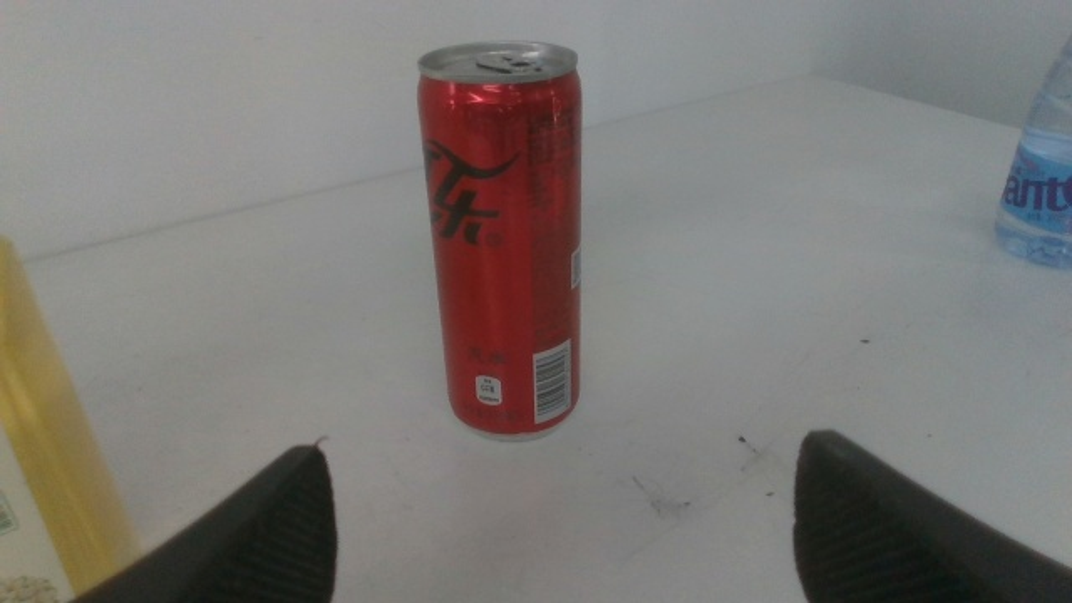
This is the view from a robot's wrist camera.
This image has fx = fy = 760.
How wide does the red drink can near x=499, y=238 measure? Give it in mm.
54 mm
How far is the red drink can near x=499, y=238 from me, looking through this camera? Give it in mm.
263 mm
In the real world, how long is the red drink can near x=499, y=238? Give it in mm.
154 mm
